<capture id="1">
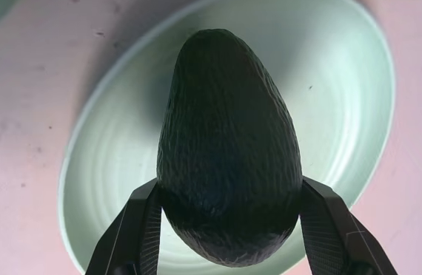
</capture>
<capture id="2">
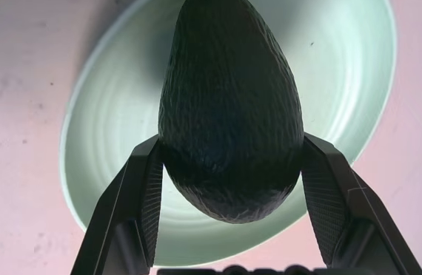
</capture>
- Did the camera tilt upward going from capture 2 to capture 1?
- yes
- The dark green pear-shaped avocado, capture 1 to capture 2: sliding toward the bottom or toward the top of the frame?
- toward the top
